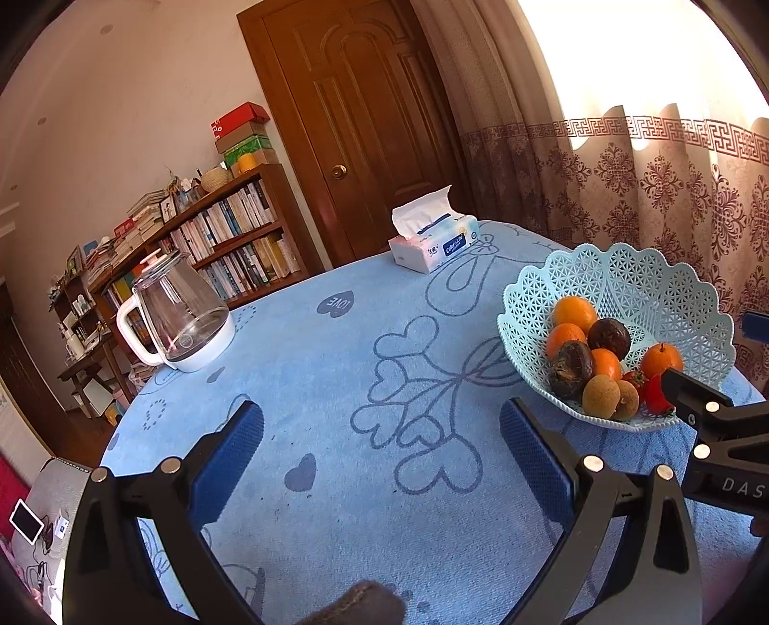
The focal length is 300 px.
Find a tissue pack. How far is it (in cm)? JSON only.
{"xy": [432, 239], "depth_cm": 42.3}
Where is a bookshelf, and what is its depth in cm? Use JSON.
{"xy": [216, 239], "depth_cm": 125.2}
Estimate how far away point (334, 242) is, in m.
1.447
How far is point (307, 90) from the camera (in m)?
1.065
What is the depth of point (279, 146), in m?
1.205
